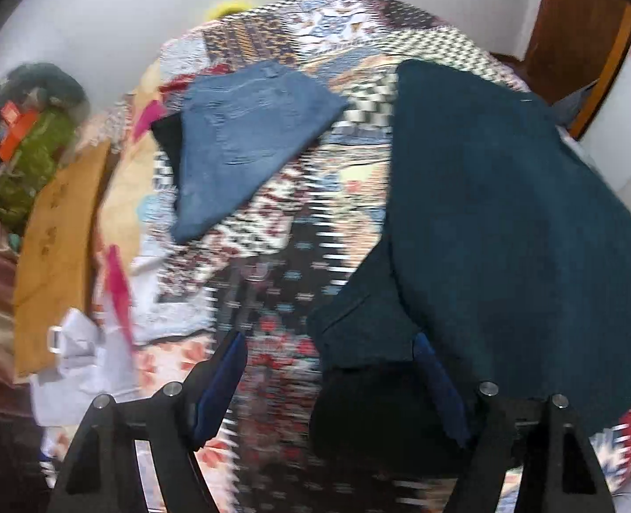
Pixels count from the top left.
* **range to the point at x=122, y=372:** 9.6 in
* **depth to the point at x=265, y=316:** 7.4 in
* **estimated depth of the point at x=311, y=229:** 7.6 in
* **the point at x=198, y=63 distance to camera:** 17.3 in
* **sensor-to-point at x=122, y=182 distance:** 13.9 in
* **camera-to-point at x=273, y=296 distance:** 7.5 in
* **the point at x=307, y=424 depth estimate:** 5.1 in
